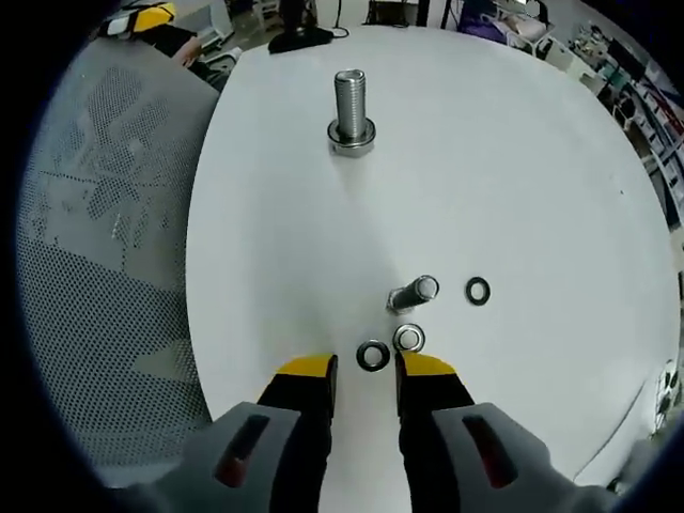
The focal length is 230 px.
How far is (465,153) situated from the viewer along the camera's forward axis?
16.5cm

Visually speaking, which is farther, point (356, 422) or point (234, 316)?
point (234, 316)

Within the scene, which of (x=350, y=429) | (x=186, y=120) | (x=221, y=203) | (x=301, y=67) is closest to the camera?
(x=350, y=429)

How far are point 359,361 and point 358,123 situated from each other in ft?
0.512

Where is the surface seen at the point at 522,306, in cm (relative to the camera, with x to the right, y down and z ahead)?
(11.7, 3.7, 12.7)

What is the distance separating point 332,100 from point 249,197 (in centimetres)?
12.9

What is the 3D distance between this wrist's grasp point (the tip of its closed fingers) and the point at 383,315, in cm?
1.9

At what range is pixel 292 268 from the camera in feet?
0.462

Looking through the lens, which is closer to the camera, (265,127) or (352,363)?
(352,363)

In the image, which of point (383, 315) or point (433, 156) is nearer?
point (383, 315)

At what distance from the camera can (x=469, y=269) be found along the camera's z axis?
13.7cm

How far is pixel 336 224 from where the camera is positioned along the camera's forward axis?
148 mm

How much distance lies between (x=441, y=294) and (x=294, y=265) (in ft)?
0.313

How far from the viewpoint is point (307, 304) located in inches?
5.28

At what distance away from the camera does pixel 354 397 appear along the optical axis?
0.383 ft

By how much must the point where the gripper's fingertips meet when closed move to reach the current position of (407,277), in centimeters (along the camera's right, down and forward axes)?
(1.9, -4.1, 0.9)

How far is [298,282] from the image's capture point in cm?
13.8

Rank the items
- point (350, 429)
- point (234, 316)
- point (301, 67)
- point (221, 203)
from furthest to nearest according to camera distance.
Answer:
point (301, 67)
point (221, 203)
point (234, 316)
point (350, 429)

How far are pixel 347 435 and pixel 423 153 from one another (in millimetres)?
213

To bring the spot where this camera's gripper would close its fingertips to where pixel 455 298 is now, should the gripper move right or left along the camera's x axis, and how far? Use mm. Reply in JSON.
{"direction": "right", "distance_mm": 51}

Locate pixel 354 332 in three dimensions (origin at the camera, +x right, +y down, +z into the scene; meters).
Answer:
(-0.002, 0.046, 0.128)

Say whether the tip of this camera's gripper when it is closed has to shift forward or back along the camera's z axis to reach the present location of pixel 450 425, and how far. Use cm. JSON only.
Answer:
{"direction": "back", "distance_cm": 7.7}

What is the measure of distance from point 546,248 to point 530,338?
0.246ft

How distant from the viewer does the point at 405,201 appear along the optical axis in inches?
5.99

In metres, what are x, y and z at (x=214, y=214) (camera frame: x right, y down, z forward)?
(-0.118, -0.033, 0.156)

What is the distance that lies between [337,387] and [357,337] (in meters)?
0.035

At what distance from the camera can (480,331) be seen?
0.125 meters
